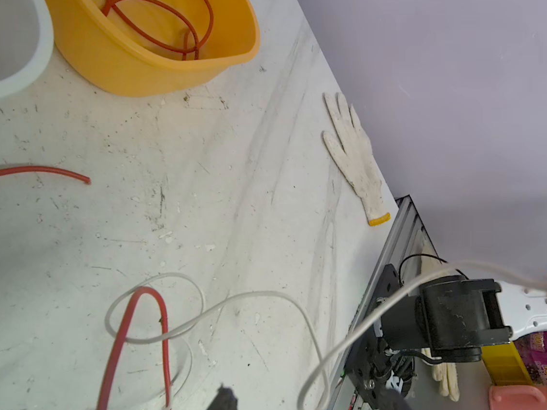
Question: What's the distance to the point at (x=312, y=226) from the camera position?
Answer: It's 0.391 meters away.

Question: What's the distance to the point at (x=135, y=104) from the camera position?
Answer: It's 0.277 meters away.

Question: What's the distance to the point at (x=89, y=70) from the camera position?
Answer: It's 0.240 meters away.

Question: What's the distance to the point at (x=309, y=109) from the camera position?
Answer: It's 0.470 meters away.

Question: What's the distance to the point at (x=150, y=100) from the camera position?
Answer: It's 0.289 meters away.

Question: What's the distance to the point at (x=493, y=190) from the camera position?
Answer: It's 0.570 meters away.

